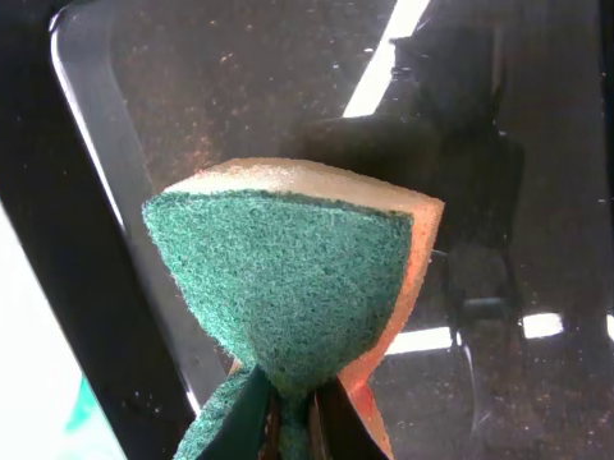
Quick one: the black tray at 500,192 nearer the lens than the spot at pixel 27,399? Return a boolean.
True
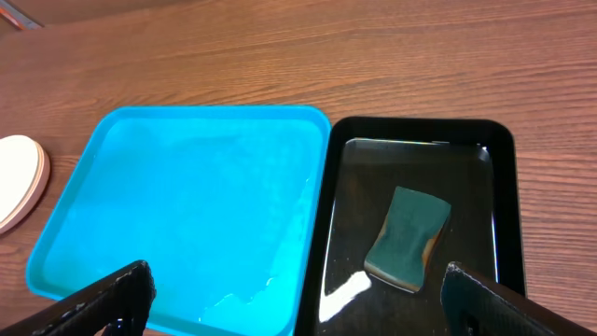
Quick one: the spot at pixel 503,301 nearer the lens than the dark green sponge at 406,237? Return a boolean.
True
